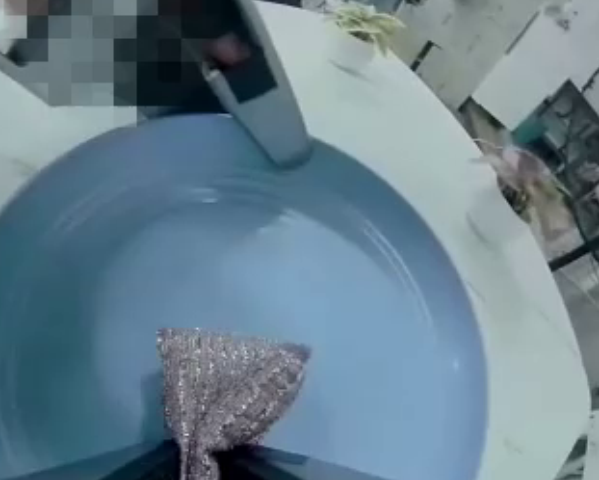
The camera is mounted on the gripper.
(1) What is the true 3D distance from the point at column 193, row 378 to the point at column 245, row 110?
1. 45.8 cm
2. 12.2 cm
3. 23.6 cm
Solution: 2
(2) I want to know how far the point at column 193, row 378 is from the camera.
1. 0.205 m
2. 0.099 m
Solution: 2
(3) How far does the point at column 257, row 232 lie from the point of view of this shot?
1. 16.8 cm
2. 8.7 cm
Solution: 1
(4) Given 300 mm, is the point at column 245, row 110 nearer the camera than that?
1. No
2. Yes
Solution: 2
